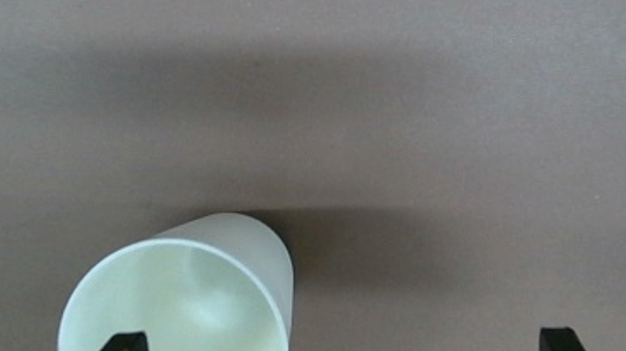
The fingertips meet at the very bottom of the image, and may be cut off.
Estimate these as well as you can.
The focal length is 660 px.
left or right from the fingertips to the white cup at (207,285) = left
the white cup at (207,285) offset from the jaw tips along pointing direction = 125 millimetres
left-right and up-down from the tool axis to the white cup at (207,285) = 68 millimetres left / 37 millimetres down
